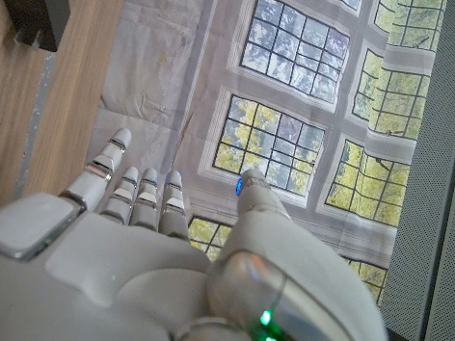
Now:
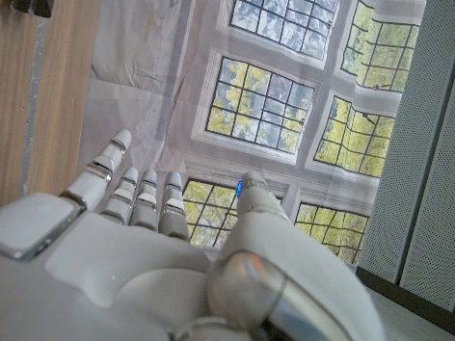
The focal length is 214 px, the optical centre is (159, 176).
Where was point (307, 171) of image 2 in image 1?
[318, 216]
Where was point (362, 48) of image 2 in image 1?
[373, 94]
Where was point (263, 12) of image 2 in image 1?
[273, 55]
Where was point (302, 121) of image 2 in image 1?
[312, 163]
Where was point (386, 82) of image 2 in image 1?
[398, 128]
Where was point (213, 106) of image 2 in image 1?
[221, 142]
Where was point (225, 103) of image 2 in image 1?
[233, 140]
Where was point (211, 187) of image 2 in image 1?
[217, 226]
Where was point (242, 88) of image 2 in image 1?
[251, 126]
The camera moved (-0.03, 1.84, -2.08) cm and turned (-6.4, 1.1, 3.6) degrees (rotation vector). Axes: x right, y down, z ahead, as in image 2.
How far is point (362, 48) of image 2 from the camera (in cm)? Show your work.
Same point in image 1: (373, 94)
Lens distortion: small, but non-square pixels can throw off triangulation
Depth: about 58.7 cm
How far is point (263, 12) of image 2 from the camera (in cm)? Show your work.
Same point in image 1: (273, 55)
Lens distortion: small, but non-square pixels can throw off triangulation
Depth: about 51.0 cm
